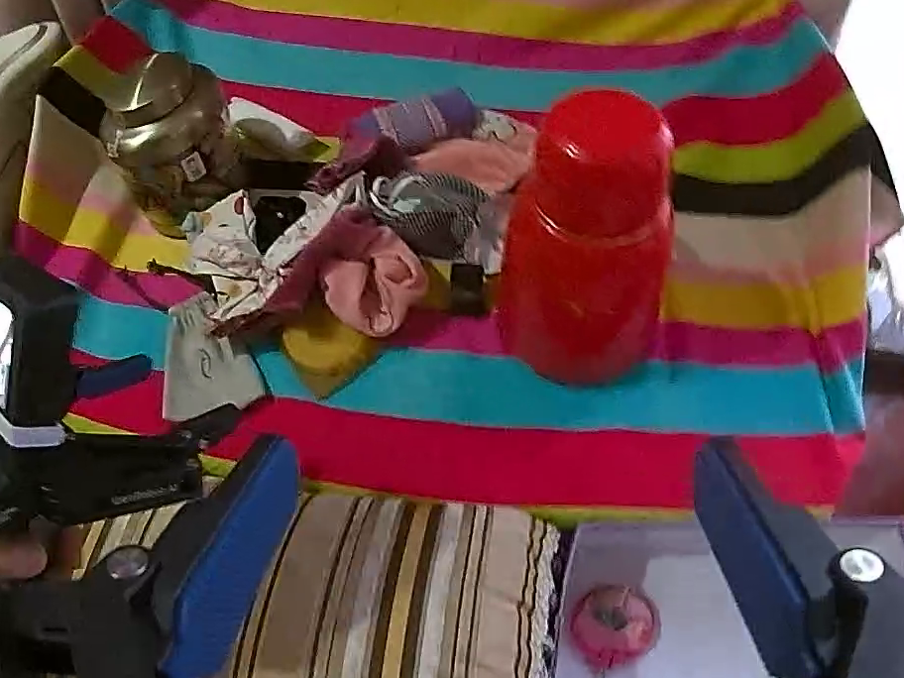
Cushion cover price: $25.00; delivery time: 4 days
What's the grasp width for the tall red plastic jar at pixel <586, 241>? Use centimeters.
I'd say 11.3 cm.

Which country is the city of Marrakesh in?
Morocco

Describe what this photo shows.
A shiny metallic pot, a pile of small fabric items and a tall red container sit on a brightly coloured cloth. Below them are a striped piece of fabric with a fringed edge and a pale bin with a round pinkish-red object in it. Blue and black gripper parts show at the lower left and right.

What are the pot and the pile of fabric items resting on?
A colourful cloth

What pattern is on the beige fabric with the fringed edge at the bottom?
Stripes

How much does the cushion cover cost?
The cushion cover costs $25.00.

